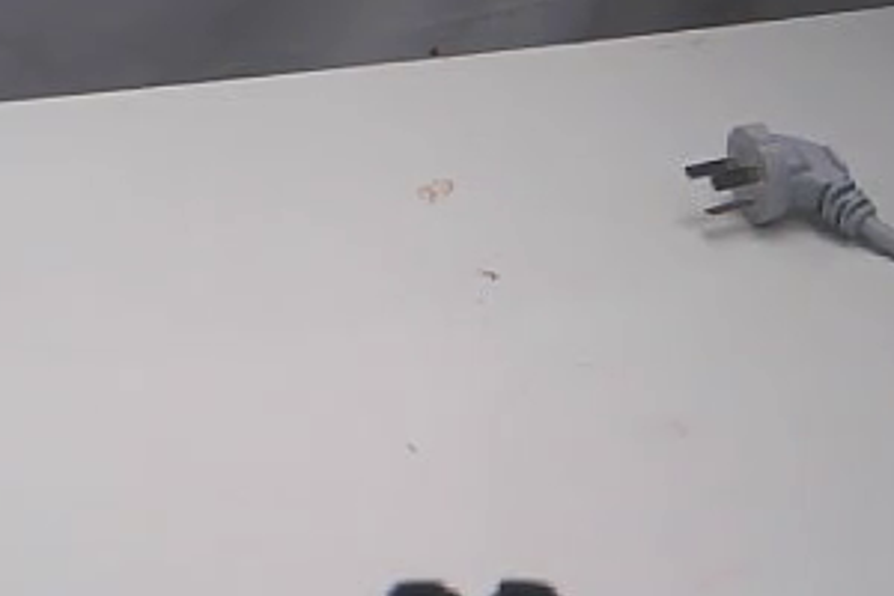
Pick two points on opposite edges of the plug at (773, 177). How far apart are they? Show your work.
Real span ≈ 6.0 cm
Endpoints: (700, 161), (869, 200)
Apparent span = √((869 - 700)² + (200 - 161)²) = 173 px
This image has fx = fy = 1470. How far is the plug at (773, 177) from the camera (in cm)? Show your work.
Distance = focal length · real span / apparent span = 1470 · 6.0 / 173 = 51.0 cm
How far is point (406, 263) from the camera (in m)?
0.522
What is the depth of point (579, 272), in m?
0.508
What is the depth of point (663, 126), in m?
0.601
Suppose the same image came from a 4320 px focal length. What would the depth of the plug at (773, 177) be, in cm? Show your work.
Distance = focal length · real span / apparent span = 4320 · 6.0 / 173 = 149.8 cm
